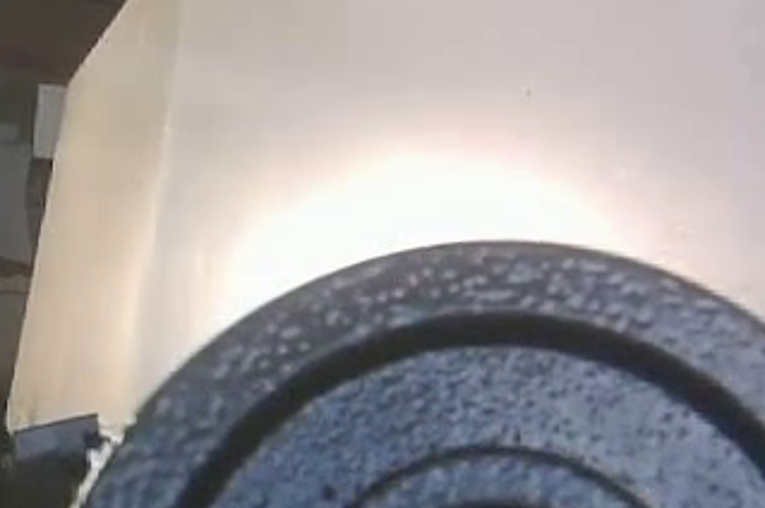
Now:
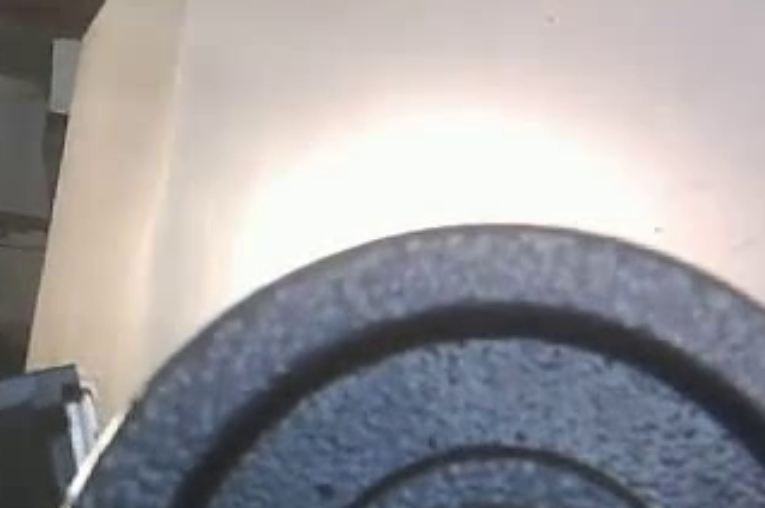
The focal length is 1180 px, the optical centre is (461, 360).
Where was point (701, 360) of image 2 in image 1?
moved
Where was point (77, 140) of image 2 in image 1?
[63, 183]
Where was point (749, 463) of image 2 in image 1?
moved
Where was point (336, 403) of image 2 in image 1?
moved
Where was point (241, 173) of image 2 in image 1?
[230, 216]
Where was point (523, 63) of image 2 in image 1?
[505, 114]
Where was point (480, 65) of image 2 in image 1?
[464, 116]
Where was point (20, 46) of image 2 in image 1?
[3, 92]
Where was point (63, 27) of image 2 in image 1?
[49, 73]
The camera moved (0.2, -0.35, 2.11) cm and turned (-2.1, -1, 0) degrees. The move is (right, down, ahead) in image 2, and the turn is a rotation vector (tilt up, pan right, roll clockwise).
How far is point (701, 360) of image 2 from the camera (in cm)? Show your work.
Match in image 1: it moved, so can't triangulate
Depth: about 10.2 cm
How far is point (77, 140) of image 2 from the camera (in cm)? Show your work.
Match in image 1: (63, 183)
Lens distortion: small
Without the rotation = (63, 183) rotated by (2.1, 1, 0) degrees = (83, 140)
Shift in x = 83 - 77 = 6 px, too small to triangulate
Depth: about 163.1 cm
